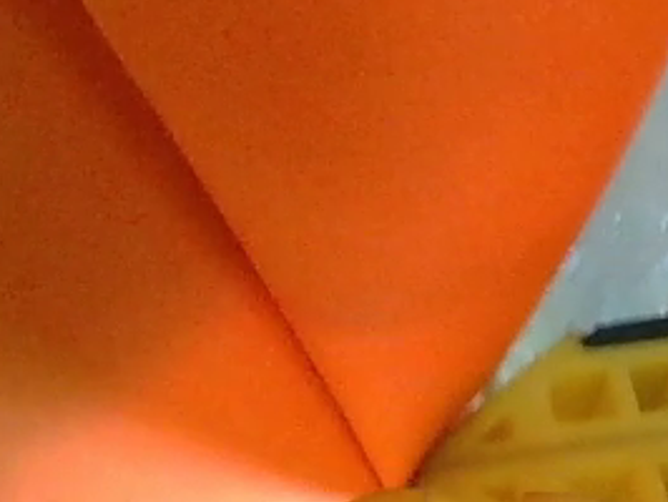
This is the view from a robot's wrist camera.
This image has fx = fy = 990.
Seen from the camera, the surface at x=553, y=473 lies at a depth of 14.2 centimeters.
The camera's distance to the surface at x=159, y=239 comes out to 10.3 centimeters.
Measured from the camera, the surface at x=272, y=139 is 10.8 centimeters away.
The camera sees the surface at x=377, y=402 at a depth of 13.9 centimeters.
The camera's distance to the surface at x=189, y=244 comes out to 10.6 centimeters.
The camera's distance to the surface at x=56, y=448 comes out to 10.5 centimeters.
